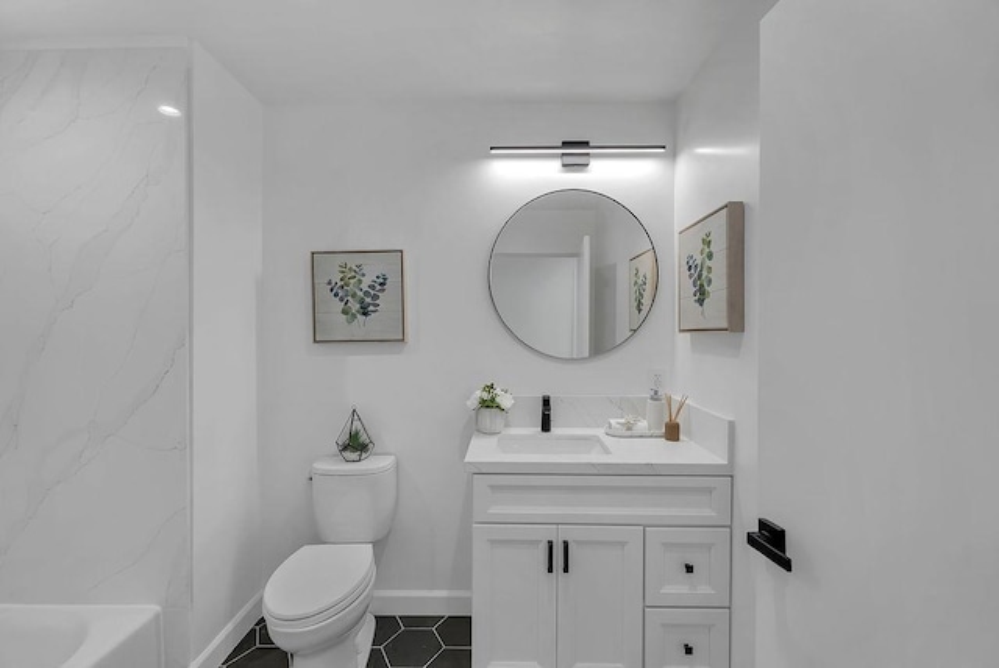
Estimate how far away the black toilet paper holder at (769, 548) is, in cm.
102.1
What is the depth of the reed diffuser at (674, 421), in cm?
228.9
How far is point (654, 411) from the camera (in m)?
2.404
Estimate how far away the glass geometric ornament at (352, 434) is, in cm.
252.9
